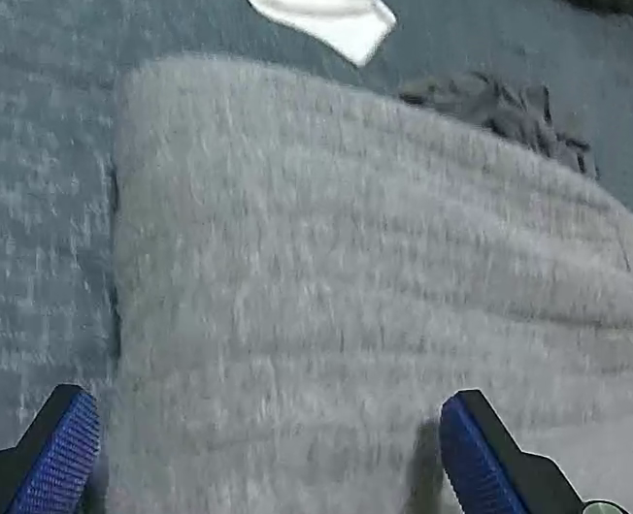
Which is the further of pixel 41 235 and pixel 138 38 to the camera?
pixel 138 38

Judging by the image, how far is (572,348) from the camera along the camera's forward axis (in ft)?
0.629

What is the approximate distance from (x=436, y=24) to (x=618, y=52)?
519 mm

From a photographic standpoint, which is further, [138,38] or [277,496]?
[138,38]

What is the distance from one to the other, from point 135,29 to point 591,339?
0.905ft

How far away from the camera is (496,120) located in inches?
14.72

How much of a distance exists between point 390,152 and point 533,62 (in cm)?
50.0

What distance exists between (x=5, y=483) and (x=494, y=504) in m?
0.079

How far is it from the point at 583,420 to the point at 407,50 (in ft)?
1.163

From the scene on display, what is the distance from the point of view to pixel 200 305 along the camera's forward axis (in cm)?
14.1

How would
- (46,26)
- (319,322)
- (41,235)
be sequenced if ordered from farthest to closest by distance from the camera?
(46,26), (41,235), (319,322)

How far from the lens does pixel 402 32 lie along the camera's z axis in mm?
481

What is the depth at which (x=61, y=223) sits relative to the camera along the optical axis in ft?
0.675

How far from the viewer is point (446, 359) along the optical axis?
15.7 centimetres

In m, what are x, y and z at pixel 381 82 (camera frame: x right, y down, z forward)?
(0.045, -0.118, 0.396)

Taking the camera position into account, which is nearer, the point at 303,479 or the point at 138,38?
the point at 303,479

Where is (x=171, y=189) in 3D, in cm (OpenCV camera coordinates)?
(-4.1, -1.9, 16.3)

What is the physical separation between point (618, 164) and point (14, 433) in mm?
553

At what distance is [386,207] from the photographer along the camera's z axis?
175mm

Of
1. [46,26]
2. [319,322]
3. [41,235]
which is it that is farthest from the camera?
[46,26]

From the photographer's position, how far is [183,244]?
15.2 centimetres

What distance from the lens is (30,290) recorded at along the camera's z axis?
0.183 meters

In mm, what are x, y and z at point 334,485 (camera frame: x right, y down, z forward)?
(4, 48, 121)
